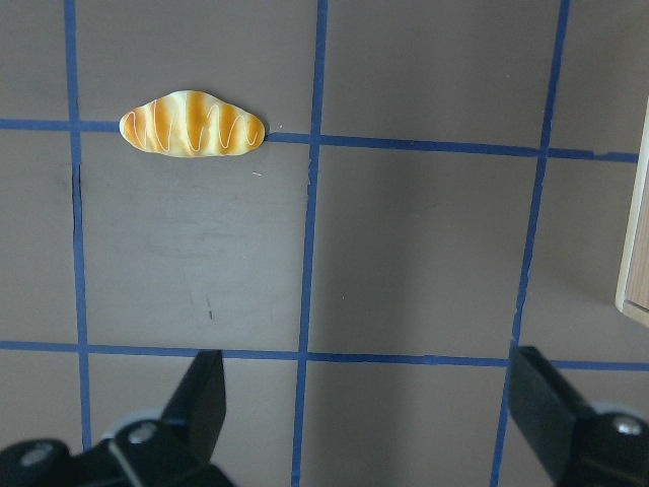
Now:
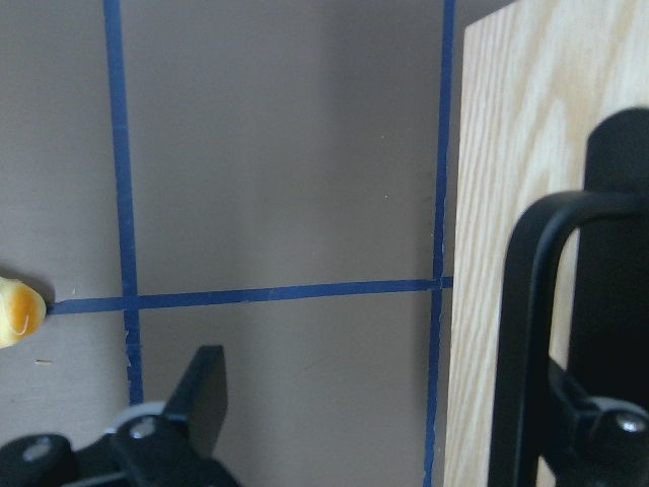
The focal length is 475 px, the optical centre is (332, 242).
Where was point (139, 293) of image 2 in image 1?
[321, 133]
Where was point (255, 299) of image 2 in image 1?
[400, 147]
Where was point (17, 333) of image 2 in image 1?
[249, 143]
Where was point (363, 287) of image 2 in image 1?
[483, 148]
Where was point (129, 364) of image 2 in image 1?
[309, 183]
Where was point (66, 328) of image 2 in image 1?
[273, 151]
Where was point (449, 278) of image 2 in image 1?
[555, 149]
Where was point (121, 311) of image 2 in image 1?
[308, 145]
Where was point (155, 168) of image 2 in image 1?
[341, 42]
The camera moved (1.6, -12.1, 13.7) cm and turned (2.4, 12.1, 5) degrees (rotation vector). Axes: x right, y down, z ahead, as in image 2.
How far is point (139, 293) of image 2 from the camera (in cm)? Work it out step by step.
Same point in image 1: (321, 133)
Lens distortion: small
Without the rotation = (321, 133) rotated by (-2.4, -12.1, -5) degrees = (210, 157)
Parallax in y = 157 - 293 = -136 px
Pixels from centre = 157 - 242 = -85 px
Depth = (focal length * move down - pixels from centre * move ahead) / parallax = (475 * (-12.1) - (-85) * 13.7) / (-136) = (-5747.5 - (-1164.5)) / (-136) = -4583 / (-136) = 33.7 cm
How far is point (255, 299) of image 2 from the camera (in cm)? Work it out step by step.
Same point in image 1: (400, 147)
Lens distortion: small
Without the rotation = (400, 147) rotated by (-2.4, -12.1, -5) degrees = (292, 167)
Parallax in y = 167 - 299 = -132 px
Pixels from centre = 167 - 242 = -75 px
Depth = (focal length * move down - pixels from centre * move ahead) / parallax = (475 * (-12.1) - (-75) * 13.7) / (-132) = (-5747.5 - (-1027.5)) / (-132) = -4720 / (-132) = 35.8 cm
